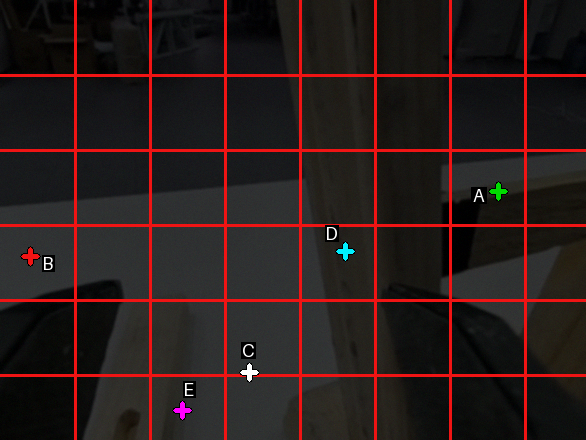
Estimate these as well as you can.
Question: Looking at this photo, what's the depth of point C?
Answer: The scene depth at point C is 0.24 metres.

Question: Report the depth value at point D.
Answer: Point D has a depth from the camera of 0.12 metres.

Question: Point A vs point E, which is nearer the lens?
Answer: Of point A and point E, the one in front from the camera's view is point A.

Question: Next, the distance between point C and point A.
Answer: Going straight from point C to point A covers 0.17 metres.

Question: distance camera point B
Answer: The distance between the camera and point B comes out to 0.33 metres.

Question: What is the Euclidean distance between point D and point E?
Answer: The direct distance between point D and point E works out to 0.15 metres.

